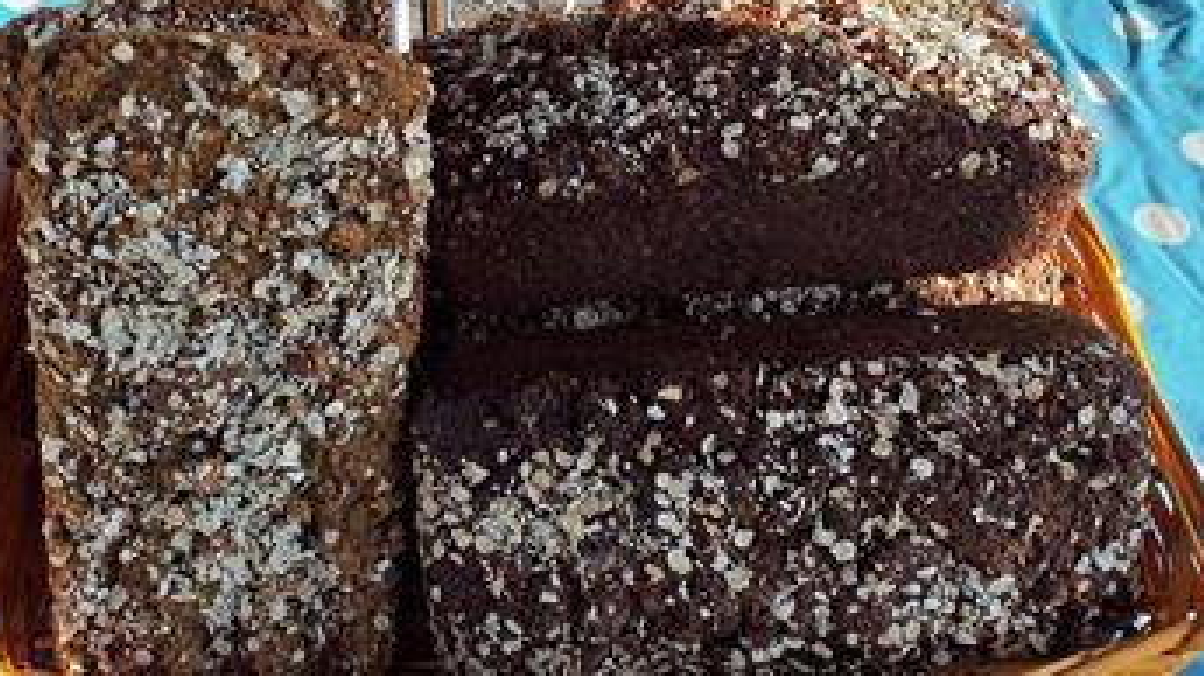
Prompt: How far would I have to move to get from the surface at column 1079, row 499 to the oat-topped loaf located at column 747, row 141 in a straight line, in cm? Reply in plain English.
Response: Best guess: 15.2cm.

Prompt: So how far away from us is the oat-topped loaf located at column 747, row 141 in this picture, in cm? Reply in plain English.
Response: It's 84.9cm away.

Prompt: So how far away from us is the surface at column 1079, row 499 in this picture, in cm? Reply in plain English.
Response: Approximately 80.7cm.

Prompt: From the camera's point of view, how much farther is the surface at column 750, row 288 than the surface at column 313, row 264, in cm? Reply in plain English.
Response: The gap is 11.5cm.

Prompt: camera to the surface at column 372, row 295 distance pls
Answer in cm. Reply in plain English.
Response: Roughly 77.4cm.

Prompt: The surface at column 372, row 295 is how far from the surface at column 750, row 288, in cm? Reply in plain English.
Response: approx 15.7cm

